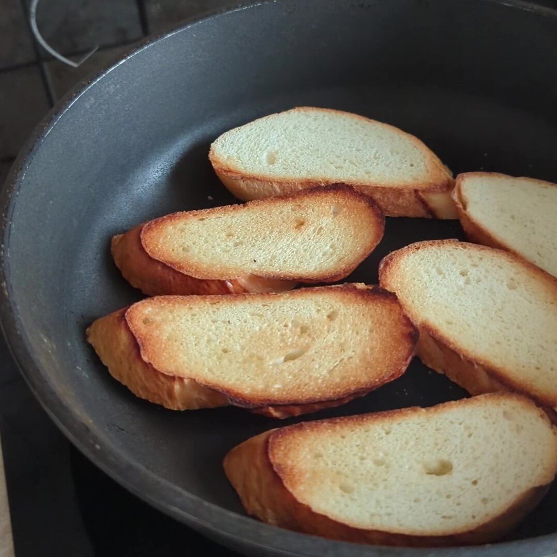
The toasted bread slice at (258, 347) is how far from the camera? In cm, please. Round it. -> Maybe 36cm.
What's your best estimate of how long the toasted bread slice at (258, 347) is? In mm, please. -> Maybe 110mm.
